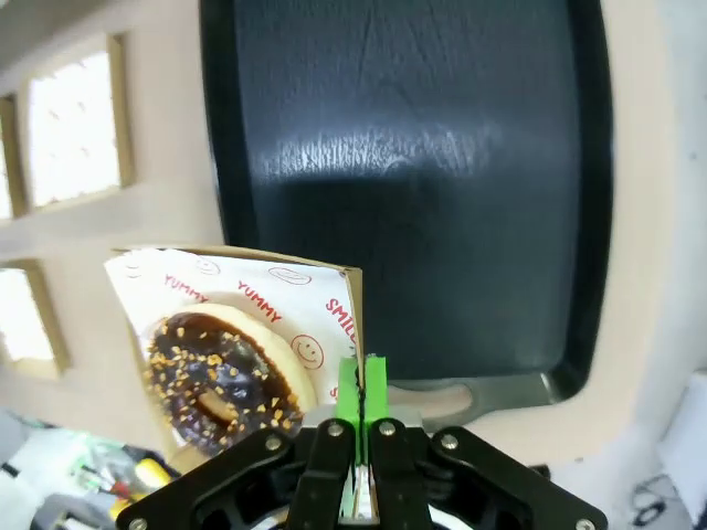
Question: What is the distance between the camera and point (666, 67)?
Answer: Approximately 8.8 inches.

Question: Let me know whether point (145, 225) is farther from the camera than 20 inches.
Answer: No.

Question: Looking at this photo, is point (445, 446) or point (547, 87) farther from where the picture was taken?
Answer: Point (547, 87).

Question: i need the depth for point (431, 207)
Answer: Approximately 11.2 inches.

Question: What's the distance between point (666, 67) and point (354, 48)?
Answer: Approximately 10.2 inches.

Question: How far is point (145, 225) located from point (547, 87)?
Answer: Approximately 13.7 inches.

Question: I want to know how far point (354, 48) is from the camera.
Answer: Approximately 9.9 inches.

